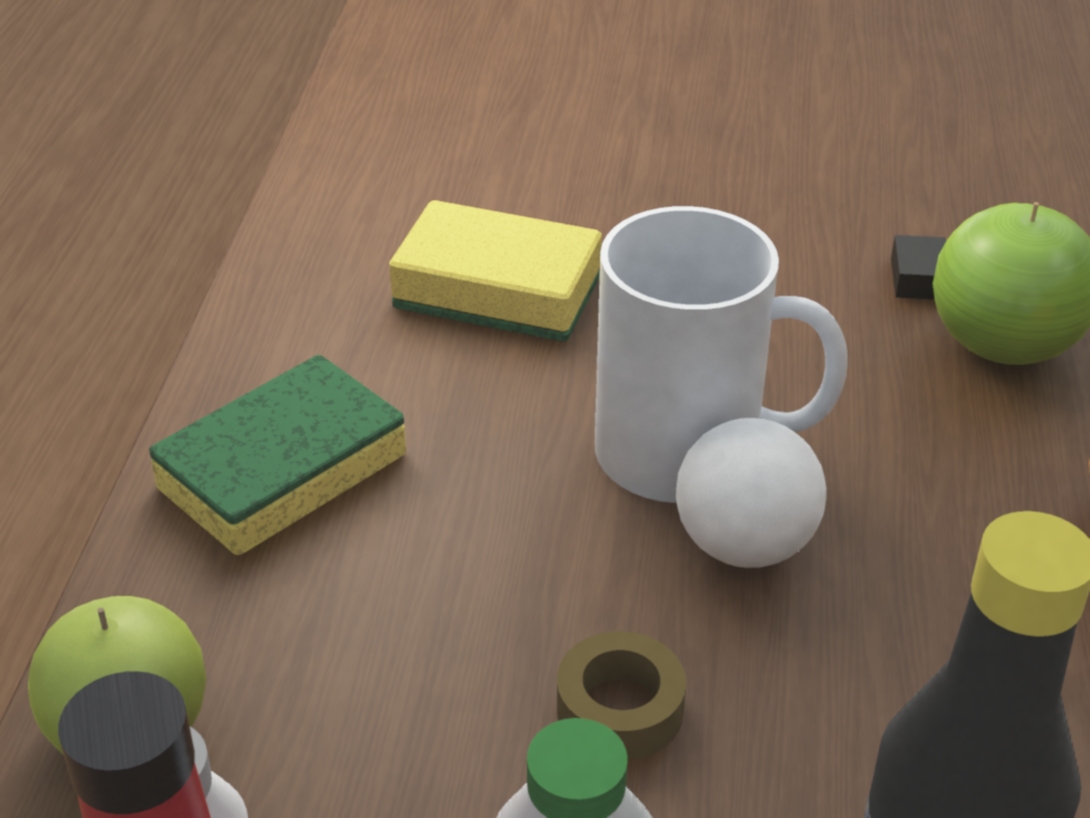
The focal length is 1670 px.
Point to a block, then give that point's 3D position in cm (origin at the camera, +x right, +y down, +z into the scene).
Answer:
(915, 265), at (20.2, -7.8, 91.2)

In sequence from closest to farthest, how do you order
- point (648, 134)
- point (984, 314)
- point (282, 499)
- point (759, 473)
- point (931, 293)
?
point (759, 473) < point (282, 499) < point (984, 314) < point (931, 293) < point (648, 134)

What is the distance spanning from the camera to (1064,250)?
0.825 metres

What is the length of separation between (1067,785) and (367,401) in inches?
16.36

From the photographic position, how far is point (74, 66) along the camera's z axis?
245.1 centimetres

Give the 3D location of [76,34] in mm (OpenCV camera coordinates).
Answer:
(-706, -564, 2525)

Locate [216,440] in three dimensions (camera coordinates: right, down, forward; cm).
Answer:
(-15.4, 1.5, 78.5)

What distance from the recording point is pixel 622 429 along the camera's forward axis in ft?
2.552

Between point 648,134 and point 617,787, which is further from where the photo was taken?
point 648,134

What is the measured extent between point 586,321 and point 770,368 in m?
0.103

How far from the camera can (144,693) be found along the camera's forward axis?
40.6cm

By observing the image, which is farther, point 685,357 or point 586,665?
point 685,357

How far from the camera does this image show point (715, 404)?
2.478 ft

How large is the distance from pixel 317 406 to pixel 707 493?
0.656 feet

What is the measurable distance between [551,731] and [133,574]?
12.27 inches

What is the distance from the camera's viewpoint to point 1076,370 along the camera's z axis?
2.853 ft

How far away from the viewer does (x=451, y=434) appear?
2.718 ft

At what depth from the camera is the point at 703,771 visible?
2.209 ft
